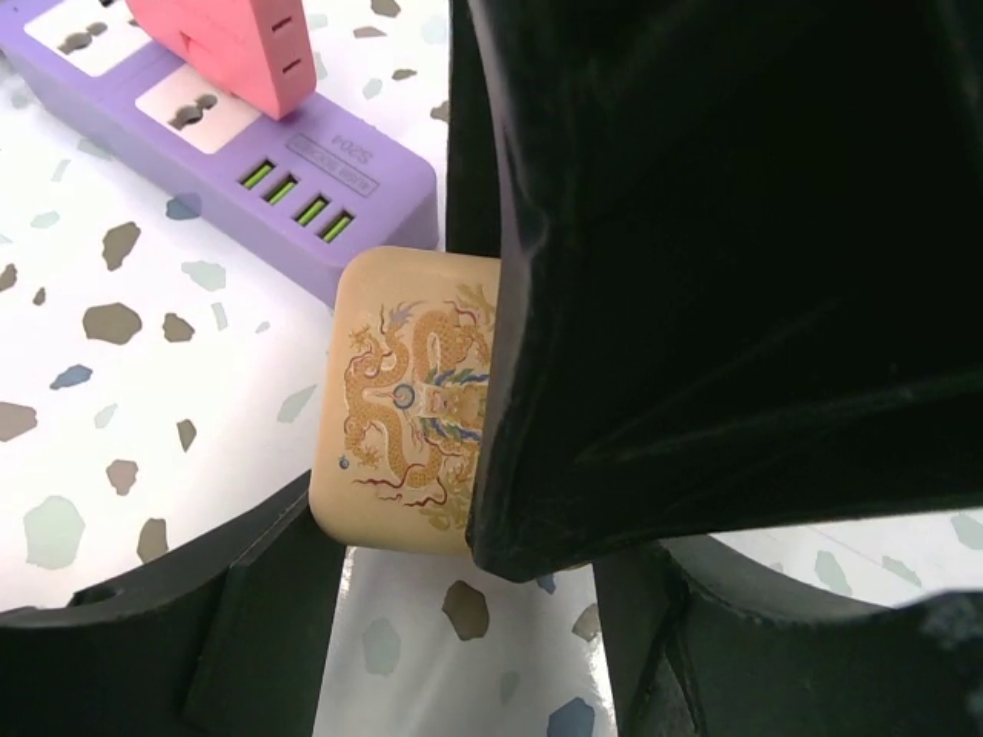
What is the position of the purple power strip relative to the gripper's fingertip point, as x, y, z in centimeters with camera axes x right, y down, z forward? -5.0, -8.1, 3.4
